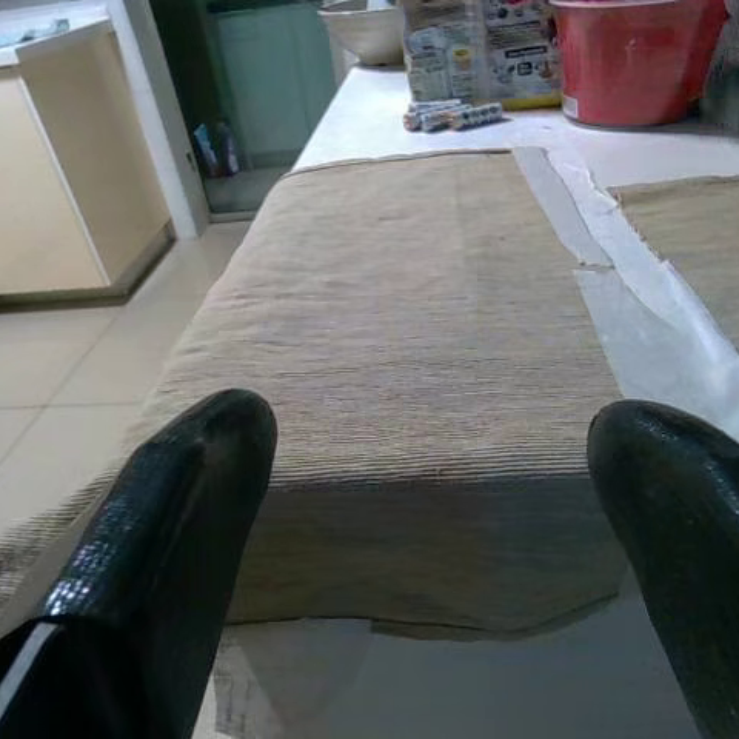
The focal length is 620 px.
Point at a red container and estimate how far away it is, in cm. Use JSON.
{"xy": [636, 54], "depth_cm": 42.4}
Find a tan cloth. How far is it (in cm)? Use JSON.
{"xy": [397, 304], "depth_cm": 27.9}
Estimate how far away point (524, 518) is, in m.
0.20
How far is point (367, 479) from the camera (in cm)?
19.5
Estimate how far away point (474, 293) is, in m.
0.28
